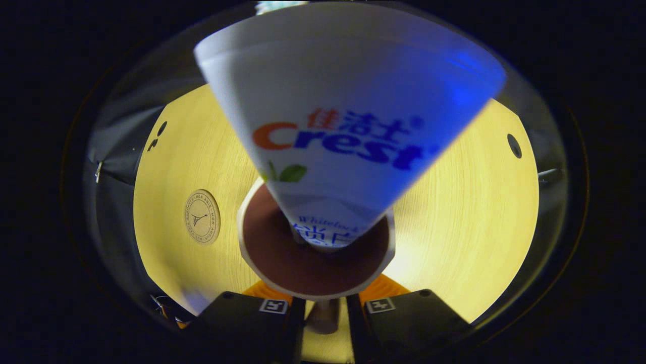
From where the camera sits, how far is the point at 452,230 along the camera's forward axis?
0.140m

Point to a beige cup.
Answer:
(247, 253)

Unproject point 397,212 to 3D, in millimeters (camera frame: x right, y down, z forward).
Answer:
(77, 30, 155)

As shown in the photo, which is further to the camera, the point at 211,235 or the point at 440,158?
the point at 211,235

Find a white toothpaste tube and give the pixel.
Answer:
(342, 116)

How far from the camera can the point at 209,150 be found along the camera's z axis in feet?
0.676

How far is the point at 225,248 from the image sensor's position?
177 millimetres

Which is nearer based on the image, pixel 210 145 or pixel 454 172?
pixel 454 172

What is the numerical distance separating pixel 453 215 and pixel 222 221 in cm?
29.2

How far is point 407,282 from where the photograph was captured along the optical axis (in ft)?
0.456

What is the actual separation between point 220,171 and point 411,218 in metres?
0.250

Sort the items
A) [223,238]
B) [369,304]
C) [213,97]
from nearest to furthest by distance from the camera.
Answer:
[369,304], [223,238], [213,97]

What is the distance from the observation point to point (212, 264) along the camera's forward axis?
17.7 centimetres

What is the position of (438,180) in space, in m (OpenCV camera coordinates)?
(0.132, -0.007, 0.152)

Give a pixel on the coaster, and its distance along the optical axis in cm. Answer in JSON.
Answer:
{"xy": [201, 216], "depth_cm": 18.9}

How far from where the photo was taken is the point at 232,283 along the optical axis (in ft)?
0.552

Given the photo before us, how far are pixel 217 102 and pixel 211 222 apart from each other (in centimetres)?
25.4

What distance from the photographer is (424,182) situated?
0.155 meters

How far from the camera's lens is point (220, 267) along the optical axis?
0.572ft

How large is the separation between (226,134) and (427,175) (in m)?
0.281
